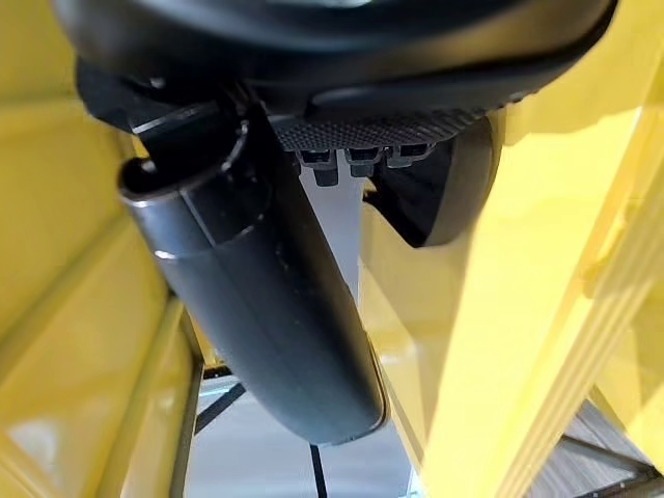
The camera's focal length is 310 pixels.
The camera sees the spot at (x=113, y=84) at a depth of 5.4 cm.
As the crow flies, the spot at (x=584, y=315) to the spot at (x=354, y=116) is 22.1 cm.
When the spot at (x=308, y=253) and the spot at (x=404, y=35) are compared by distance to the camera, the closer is the spot at (x=404, y=35).
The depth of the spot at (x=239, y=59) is 5.0 cm.
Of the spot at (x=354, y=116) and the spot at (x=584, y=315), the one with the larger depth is the spot at (x=584, y=315).
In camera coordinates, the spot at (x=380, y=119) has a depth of 7.0 cm.
